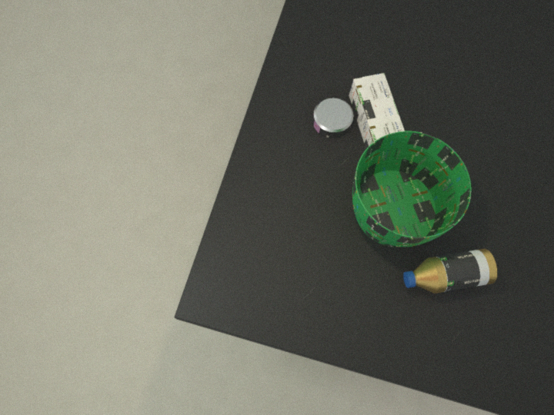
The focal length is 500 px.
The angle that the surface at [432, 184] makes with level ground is 76°.
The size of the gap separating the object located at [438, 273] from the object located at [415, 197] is 0.030 m.
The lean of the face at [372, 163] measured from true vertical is 10°.
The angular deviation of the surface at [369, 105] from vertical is 90°.
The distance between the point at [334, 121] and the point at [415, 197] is 0.233 m.
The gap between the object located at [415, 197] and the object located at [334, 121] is 0.100 m.
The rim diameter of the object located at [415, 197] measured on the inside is 0.206 m.
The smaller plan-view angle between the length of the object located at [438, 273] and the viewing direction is 77°.
